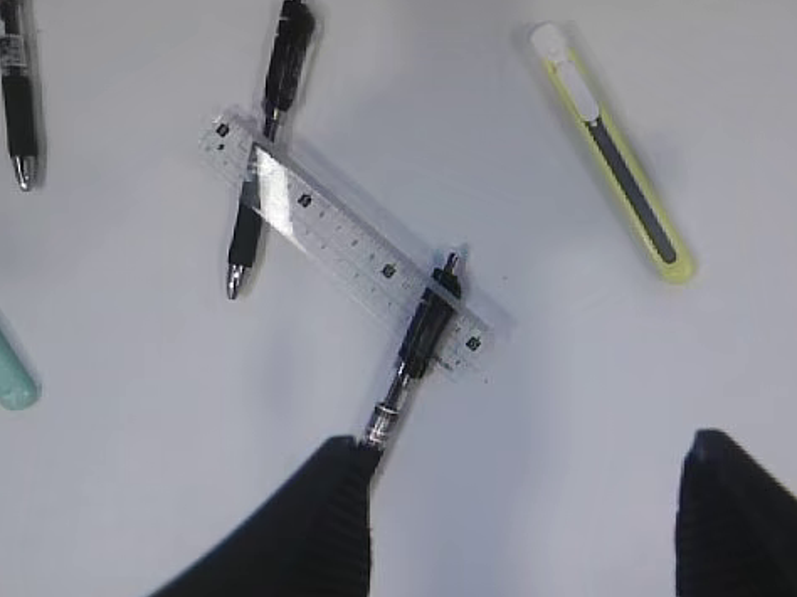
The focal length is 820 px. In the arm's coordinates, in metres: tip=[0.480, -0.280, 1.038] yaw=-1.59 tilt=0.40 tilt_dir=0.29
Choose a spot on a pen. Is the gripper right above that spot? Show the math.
Pen: pixel (295, 21)
Spot straight below the gripper: (575, 314)
Offset right in the image ≈ -0.127 m
Offset up in the image ≈ 0.133 m
Image right, in the arm's axes = (cos(yaw), sin(yaw)) = (cos(-1.59), sin(-1.59)) = (-0.019, -1.000)
Image up, in the arm's axes = (-sin(yaw), cos(yaw)) = (1.000, -0.019)
Move = offset right × image right + offset up × image up = -0.127 × (-0.019, -1.000) + 0.133 × (1.000, -0.019) = (0.135, 0.124) m
New position = tip + move = (0.480, -0.280) + (0.135, 0.124) = (0.615, -0.156) m
Length of the move = √(0.135² + 0.124²) = 0.183 m
Lined up (within 0.02 m)? 0.183 ≥ 0.02, so no
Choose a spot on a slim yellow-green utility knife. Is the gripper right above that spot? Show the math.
Slim yellow-green utility knife: pixel (628, 180)
Spot straight below the gripper: (575, 314)
Offset right in the image ≈ 0.023 m
Offset up in the image ≈ 0.059 m
Image right, in the arm's axes = (cos(yaw), sin(yaw)) = (cos(-1.59), sin(-1.59)) = (-0.019, -1.000)
Image up, in the arm's axes = (-sin(yaw), cos(yaw)) = (1.000, -0.019)
Move = offset right × image right + offset up × image up = 0.023 × (-0.019, -1.000) + 0.059 × (1.000, -0.019) = (0.059, -0.024) m
New position = tip + move = (0.480, -0.280) + (0.059, -0.024) = (0.539, -0.304) m
Length of the move = √(0.059² + (-0.024)²) = 0.064 m
Lined up (within 0.02 m)? 0.064 ≥ 0.02, so no
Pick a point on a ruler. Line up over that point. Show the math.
Ruler: pixel (298, 206)
Spot straight below the gripper: (575, 314)
Offset right in the image ≈ -0.124 m
Offset up in the image ≈ 0.049 m
Image right, in the arm's axes = (cos(yaw), sin(yaw)) = (cos(-1.59), sin(-1.59)) = (-0.019, -1.000)
Image up, in the arm's axes = (-sin(yaw), cos(yaw)) = (1.000, -0.019)
Move = offset right × image right + offset up × image up = -0.124 × (-0.019, -1.000) + 0.049 × (1.000, -0.019) = (0.051, 0.123) m
New position = tip + move = (0.480, -0.280) + (0.051, 0.123) = (0.531, -0.157) m
Length of the move = √(0.051² + 0.123²) = 0.133 m
Lined up before the move (within 0.02 m)? 0.133 ≥ 0.02, so no
